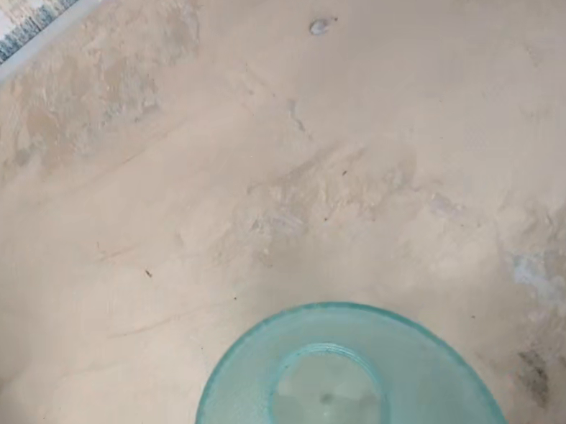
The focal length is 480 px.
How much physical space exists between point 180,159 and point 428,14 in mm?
142

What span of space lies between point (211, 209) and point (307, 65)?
8.9cm

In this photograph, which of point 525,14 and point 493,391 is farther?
point 525,14

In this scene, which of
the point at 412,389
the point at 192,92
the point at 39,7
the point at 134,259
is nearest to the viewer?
the point at 412,389

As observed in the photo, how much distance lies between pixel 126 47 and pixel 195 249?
12.9 cm

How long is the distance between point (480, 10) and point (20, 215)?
0.880 ft

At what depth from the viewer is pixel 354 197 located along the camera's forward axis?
0.878 ft

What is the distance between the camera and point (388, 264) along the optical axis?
26.0cm

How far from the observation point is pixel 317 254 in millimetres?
262

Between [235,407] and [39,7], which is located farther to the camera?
[39,7]

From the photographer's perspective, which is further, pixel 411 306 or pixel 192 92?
pixel 192 92

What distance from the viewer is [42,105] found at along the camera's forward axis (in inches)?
11.45

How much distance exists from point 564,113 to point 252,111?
139mm

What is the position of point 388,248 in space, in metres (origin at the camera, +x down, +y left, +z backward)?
(0.018, -0.047, -0.261)

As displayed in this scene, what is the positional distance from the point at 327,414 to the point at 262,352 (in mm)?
23

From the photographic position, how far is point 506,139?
0.889 feet

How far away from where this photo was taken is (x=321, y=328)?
145mm

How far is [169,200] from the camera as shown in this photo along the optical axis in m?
0.272

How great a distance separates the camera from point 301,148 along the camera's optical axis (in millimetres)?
275

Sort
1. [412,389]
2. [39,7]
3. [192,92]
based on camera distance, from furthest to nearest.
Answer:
[39,7], [192,92], [412,389]

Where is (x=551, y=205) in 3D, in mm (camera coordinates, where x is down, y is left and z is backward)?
(-1, -112, -263)

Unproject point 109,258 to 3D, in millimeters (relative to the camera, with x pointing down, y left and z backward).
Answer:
(25, 99, -266)

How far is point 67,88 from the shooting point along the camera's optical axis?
0.960ft
